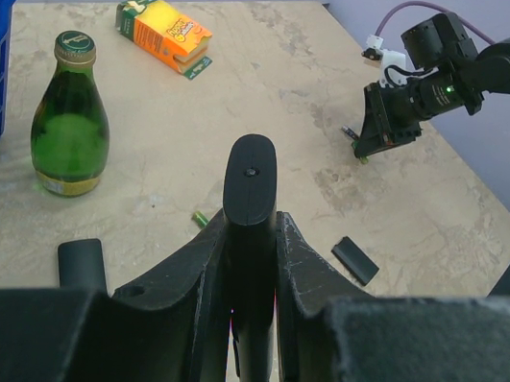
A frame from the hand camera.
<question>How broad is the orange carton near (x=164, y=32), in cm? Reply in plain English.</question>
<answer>That'd be about 7.8 cm.</answer>
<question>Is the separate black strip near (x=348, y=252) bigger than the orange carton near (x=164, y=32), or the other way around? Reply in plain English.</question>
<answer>The orange carton, I'd say.</answer>
